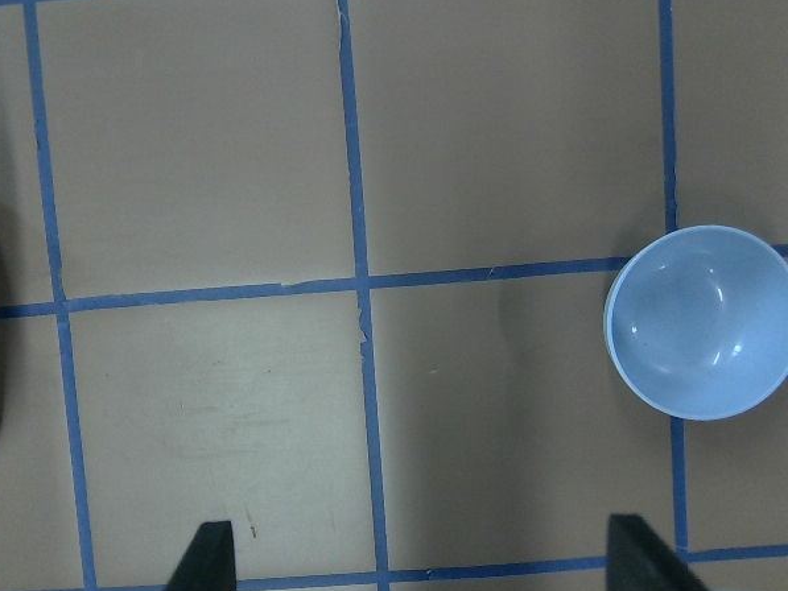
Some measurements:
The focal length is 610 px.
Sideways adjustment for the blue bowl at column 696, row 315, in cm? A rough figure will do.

23 right

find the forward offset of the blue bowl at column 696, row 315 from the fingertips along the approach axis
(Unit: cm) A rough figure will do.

31

